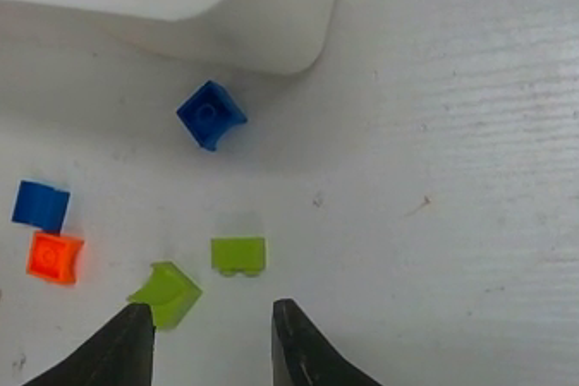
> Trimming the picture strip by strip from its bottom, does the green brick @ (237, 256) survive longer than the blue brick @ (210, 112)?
No
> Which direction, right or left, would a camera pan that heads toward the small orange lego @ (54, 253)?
Left
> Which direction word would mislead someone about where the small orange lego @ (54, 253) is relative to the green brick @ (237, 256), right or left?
Right
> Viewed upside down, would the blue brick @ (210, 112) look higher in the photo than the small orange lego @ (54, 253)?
No
